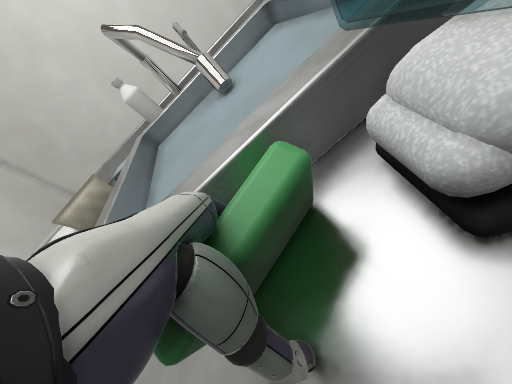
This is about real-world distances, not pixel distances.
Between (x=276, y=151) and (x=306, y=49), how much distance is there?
1.301 feet

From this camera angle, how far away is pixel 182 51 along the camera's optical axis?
0.57 m

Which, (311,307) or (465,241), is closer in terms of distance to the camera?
(465,241)

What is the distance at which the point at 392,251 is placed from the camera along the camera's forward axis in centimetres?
13.6

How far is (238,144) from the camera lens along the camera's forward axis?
19.7 cm

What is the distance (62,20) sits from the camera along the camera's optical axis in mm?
1406

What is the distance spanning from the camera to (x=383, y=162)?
176mm

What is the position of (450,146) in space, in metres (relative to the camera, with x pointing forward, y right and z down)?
(0.090, 0.087, -0.020)

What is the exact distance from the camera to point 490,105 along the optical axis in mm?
78

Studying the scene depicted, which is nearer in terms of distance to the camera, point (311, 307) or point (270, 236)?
point (270, 236)

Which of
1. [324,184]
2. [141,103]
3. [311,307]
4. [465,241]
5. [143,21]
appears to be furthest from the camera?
[143,21]

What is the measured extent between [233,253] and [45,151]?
8.229 ft

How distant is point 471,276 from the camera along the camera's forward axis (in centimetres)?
10.8

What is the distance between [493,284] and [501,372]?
0.04m

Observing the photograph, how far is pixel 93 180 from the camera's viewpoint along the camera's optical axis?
59.1 cm

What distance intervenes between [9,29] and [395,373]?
243.4 centimetres

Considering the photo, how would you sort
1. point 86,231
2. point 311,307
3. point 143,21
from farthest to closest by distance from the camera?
point 143,21
point 311,307
point 86,231

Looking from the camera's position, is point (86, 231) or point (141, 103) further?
point (141, 103)

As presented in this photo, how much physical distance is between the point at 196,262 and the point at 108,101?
86.86 inches

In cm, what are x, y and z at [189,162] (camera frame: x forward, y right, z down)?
(47.2, -15.5, -6.9)

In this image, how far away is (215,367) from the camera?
0.17m

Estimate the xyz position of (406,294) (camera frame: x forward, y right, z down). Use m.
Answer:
(0.120, 0.089, 0.061)

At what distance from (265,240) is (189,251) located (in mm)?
52
